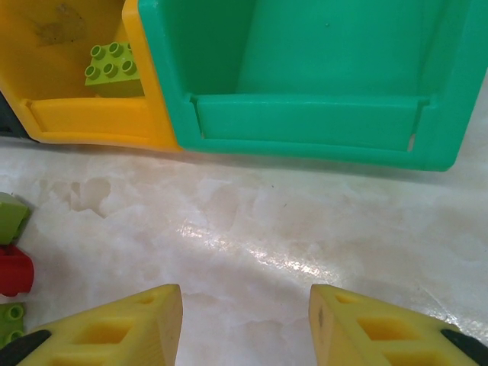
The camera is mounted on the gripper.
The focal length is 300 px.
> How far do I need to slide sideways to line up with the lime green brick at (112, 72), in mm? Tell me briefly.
Close to 87 mm to the left.
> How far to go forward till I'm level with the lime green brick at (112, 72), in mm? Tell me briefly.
About 142 mm along the axis.
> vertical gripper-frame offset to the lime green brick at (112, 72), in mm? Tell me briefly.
Moving 54 mm up aligns it.
